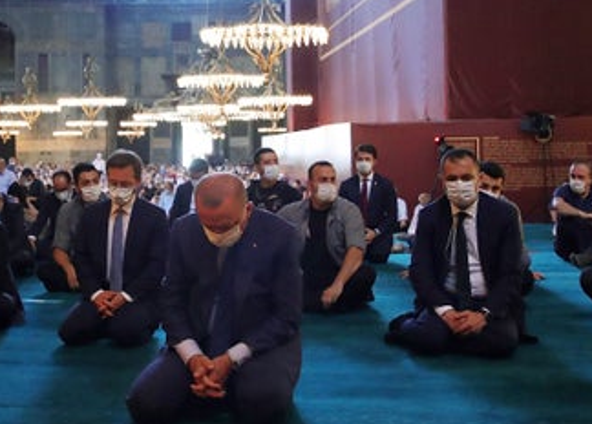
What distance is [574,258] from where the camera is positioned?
19.5 feet

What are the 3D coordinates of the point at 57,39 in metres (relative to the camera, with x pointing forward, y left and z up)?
(22.22, 5.51, 3.98)

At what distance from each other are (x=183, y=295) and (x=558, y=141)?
644 cm

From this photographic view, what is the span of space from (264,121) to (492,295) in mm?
20870

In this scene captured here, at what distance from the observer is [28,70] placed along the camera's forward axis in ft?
70.4

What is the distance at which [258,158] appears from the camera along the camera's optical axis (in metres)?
5.86

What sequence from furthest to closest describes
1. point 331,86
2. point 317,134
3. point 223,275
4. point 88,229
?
point 331,86
point 317,134
point 88,229
point 223,275

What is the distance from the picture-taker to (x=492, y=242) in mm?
3535

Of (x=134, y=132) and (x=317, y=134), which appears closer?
(x=317, y=134)

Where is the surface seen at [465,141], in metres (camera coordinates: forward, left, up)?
(8.45, -1.44, 0.61)

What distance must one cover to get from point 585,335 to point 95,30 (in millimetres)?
19810

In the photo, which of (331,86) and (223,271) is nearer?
(223,271)

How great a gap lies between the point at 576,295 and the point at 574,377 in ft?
6.08

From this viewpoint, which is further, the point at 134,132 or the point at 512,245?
the point at 134,132

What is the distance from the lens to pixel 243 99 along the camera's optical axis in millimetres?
13883

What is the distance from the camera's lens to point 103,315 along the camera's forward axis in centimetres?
379

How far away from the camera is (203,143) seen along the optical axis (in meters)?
24.5

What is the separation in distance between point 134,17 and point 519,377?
819 inches

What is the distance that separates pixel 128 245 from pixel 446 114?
5229mm

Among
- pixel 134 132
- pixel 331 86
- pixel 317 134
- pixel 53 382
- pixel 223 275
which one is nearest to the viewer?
pixel 223 275

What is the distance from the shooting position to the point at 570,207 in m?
5.65

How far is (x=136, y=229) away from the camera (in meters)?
3.86

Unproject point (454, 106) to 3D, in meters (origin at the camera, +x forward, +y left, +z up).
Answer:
(8.62, -1.37, 0.92)
